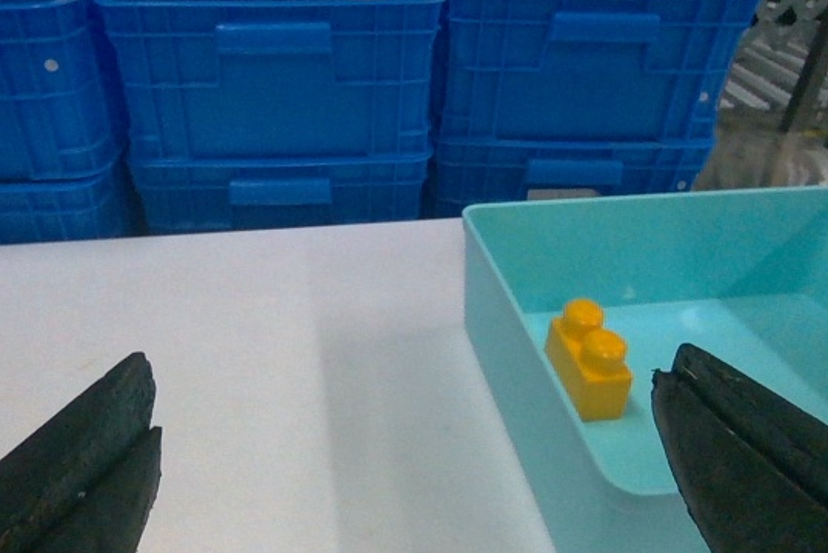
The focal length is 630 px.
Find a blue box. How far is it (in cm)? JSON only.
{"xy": [316, 73], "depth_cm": 58.5}
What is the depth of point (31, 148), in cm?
55.9
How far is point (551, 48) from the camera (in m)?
0.626
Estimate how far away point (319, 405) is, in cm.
41.6
